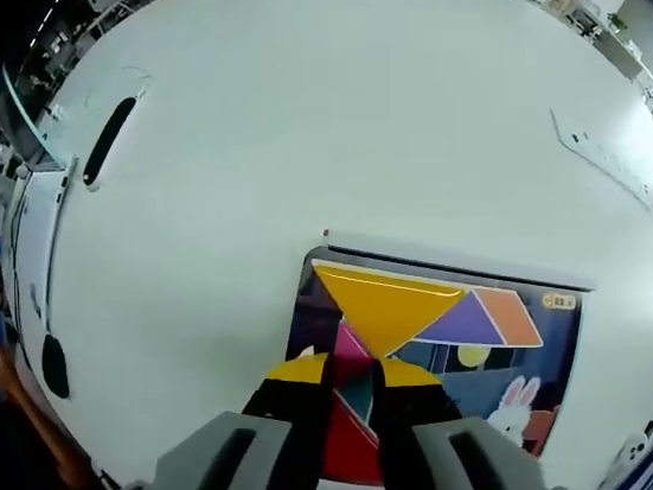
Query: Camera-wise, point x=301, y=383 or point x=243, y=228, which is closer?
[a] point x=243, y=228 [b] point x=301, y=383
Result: b
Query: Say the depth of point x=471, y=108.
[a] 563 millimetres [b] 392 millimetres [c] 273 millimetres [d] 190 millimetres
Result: d
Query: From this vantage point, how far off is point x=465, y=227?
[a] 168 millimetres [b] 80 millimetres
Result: a
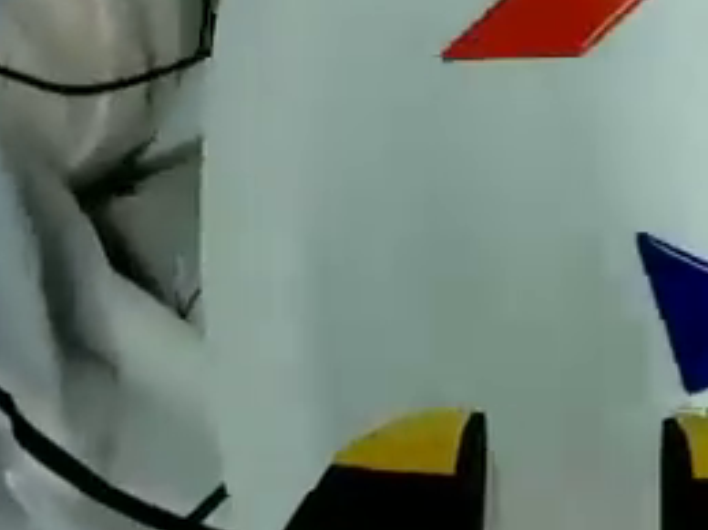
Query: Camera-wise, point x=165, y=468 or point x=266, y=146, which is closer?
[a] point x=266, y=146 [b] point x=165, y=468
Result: a
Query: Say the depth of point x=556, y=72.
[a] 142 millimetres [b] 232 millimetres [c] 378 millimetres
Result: a
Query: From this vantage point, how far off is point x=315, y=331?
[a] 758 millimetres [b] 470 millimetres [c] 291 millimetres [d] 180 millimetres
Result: d
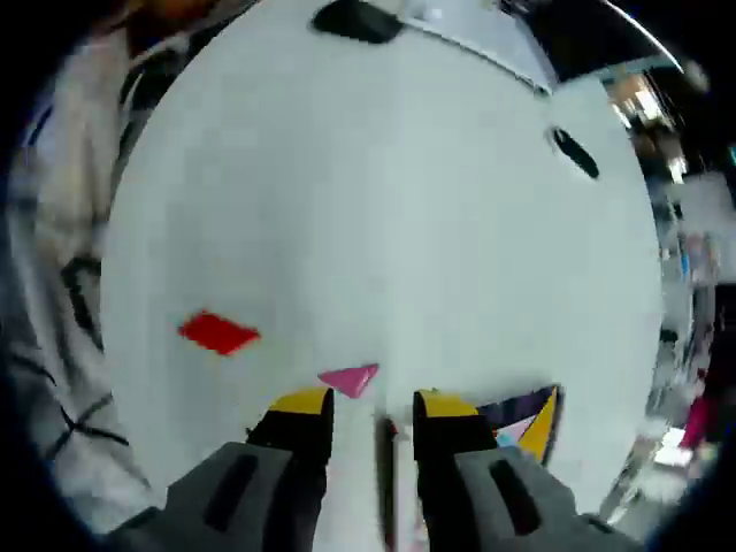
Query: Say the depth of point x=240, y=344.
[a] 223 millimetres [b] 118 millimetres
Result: b
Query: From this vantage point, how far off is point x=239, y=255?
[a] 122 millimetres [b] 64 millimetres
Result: a
